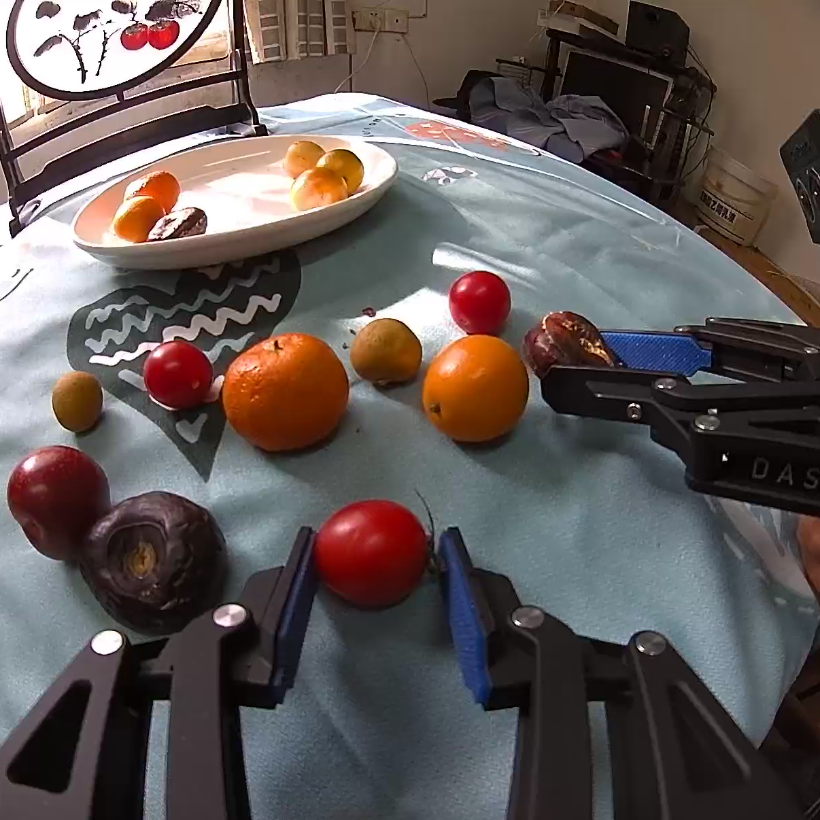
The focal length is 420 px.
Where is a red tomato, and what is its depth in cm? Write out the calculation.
Location: (370, 553)
Endpoints: (314, 554), (429, 554)
Span in the image = 429 − 314 = 115 px
Physical span ≈ 3.1 cm
Depth = focal length × physical span / span in the image = 420 × 3.1 / 115 = 11.3 cm
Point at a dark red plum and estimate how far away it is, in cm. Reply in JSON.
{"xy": [58, 500], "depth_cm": 10.3}
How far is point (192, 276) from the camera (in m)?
0.22
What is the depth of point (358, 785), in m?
0.08
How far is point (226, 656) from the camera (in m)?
0.07
